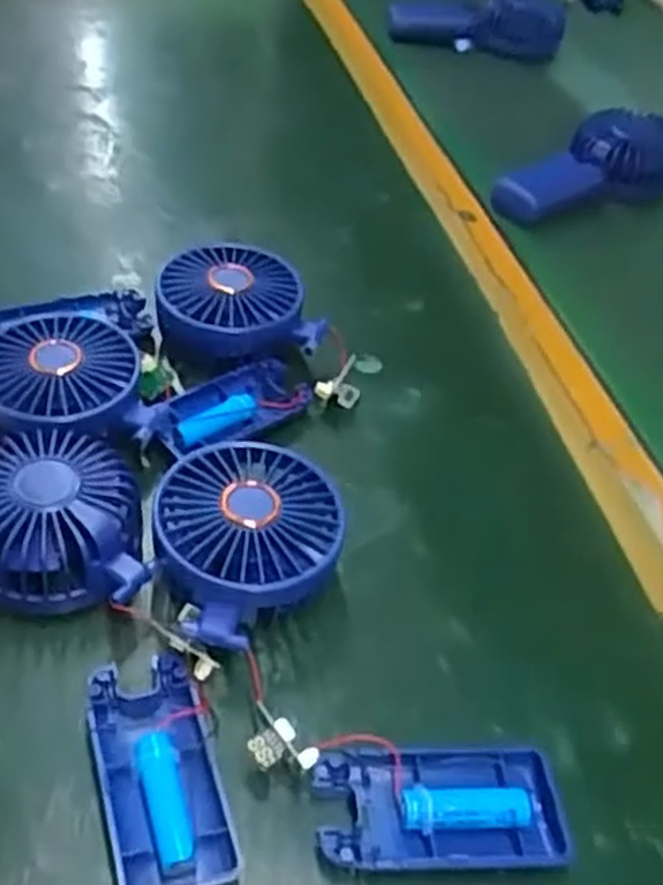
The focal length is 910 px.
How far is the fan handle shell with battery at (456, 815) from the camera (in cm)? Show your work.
Edges: (316, 833), (569, 835)
Physical size ≈ 9.8 cm
Apparent size = √((569 − 316)² + (835 − 833)²) = 253 px
Distance from the camera = focal length × physical size ÷ apparent size = 910 × 9.8 ÷ 253 = 35.2 cm
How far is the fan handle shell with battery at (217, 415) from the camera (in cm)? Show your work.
Edges: (152, 441), (302, 379)
Physical size ≈ 9.0 cm
Apparent size = √((302 − 152)² + (441 − 379)²) = 162 px
Distance from the camera = focal length × physical size ÷ apparent size = 910 × 9.0 ÷ 162 = 50.6 cm
